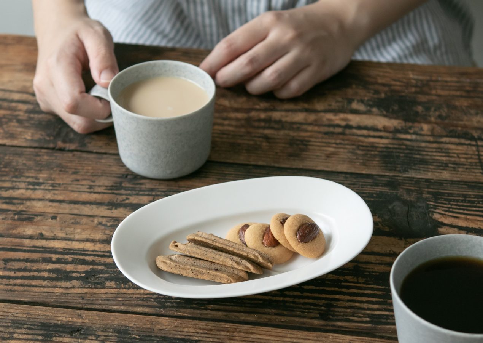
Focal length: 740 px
The longest measurement of the round cookie with nut at column 266, row 242 is around 1.6 inches.
The width of the speckled glaze mug at column 161, row 133 is 3.8 inches.
At its longest, the golden brown biscuit at column 216, row 257 measures roughly 3.0 inches.
The length of the white oval plate is about 8.7 inches.
